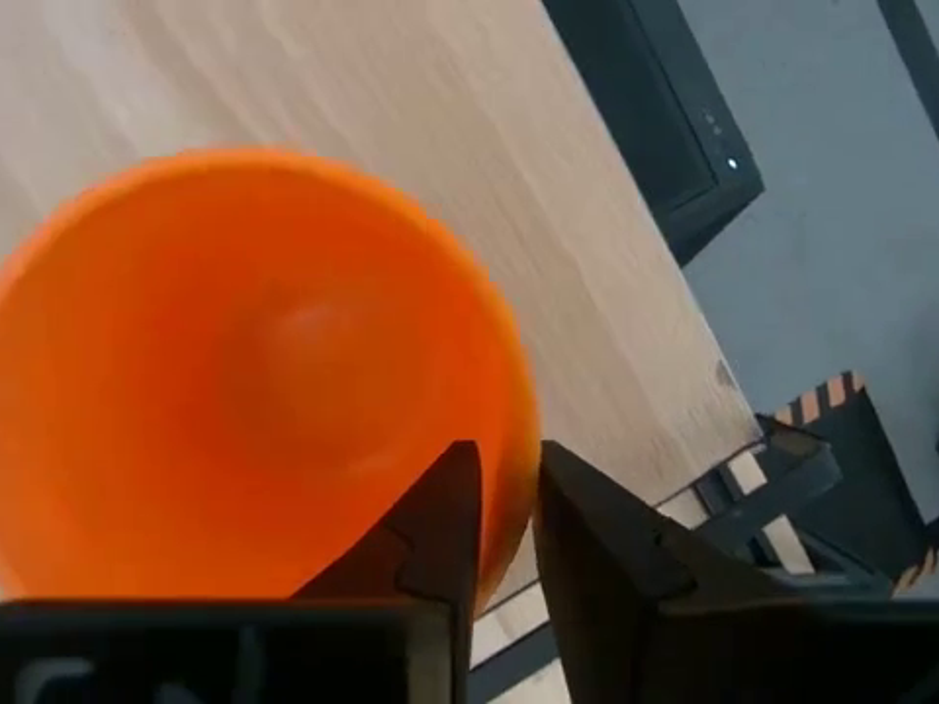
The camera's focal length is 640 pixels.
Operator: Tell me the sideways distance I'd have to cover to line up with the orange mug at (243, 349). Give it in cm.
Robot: Left by 5.5 cm.
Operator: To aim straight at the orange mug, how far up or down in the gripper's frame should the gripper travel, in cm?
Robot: Up by 1.0 cm.
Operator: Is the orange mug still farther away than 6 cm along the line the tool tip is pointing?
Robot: No.
